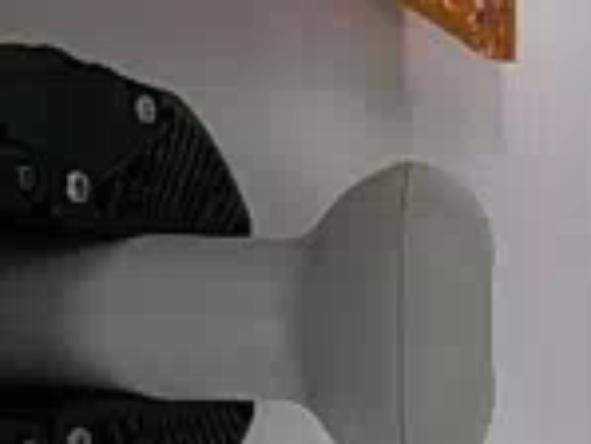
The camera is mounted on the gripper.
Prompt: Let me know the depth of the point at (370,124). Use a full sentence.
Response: Relative to the camera, the point at (370,124) sits at a depth of 27.3 cm.

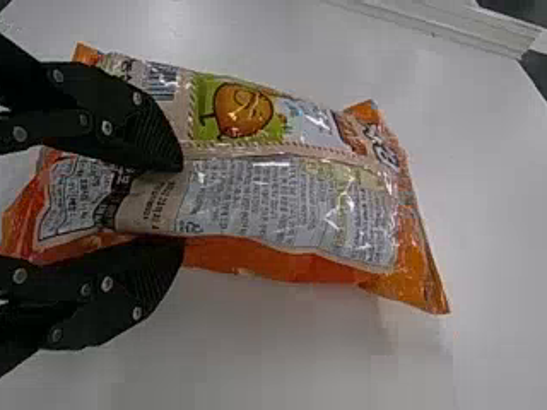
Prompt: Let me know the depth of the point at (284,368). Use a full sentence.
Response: Relative to the camera, the point at (284,368) sits at a depth of 19.4 cm.

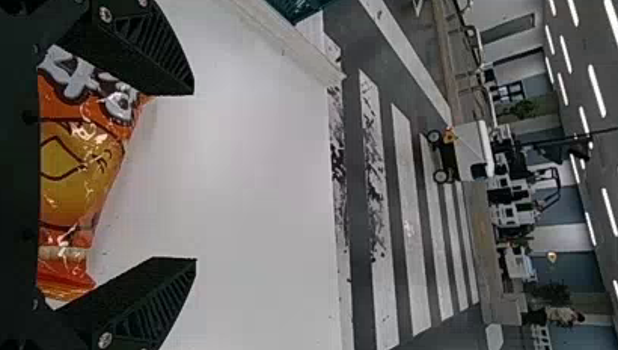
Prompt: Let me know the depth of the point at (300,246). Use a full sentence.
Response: Relative to the camera, the point at (300,246) sits at a depth of 50.8 cm.

